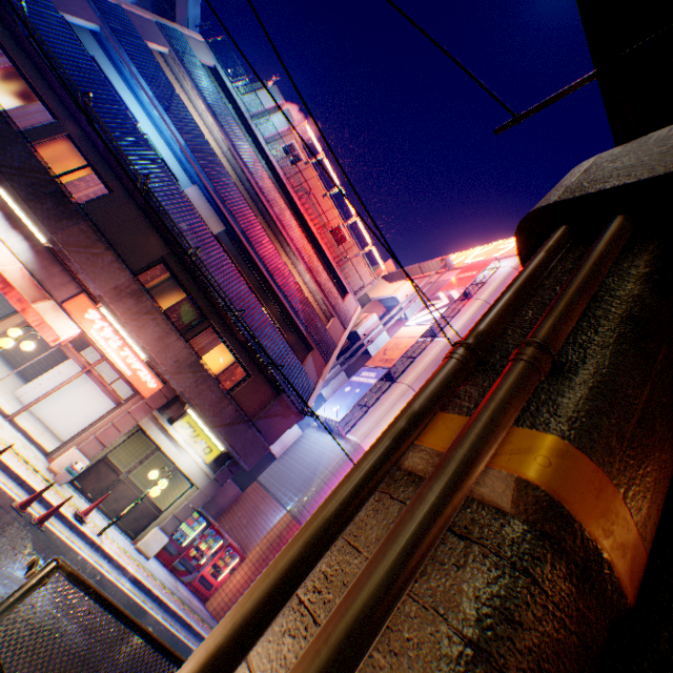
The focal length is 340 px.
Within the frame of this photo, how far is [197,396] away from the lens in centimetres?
1205

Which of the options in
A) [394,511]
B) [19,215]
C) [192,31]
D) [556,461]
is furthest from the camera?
[192,31]

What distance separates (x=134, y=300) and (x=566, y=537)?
12431 mm

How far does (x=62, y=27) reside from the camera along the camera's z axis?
10992mm

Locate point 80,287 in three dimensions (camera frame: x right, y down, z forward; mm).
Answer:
(-8531, -1629, 11211)

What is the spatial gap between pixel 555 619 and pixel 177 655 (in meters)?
3.87

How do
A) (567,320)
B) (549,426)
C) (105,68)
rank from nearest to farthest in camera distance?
(549,426), (567,320), (105,68)

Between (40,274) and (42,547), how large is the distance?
25.7ft

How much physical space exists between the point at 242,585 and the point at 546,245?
16.2 m

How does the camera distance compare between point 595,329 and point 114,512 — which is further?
point 114,512

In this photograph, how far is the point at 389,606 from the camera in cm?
142

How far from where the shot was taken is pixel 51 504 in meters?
9.22

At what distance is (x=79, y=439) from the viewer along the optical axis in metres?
11.2

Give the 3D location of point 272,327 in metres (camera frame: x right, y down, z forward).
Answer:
(-2.78, -0.39, 14.68)

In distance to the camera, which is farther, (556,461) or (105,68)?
(105,68)

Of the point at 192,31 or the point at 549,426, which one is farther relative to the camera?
the point at 192,31

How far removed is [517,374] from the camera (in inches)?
81.9

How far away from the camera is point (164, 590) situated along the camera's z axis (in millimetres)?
11117

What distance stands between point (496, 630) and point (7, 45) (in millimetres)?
17720

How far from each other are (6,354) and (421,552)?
19.9 m

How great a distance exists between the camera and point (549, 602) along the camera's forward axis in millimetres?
1550

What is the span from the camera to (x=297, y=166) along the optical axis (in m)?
21.5

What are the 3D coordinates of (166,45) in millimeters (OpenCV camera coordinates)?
(-7858, -13454, 15570)
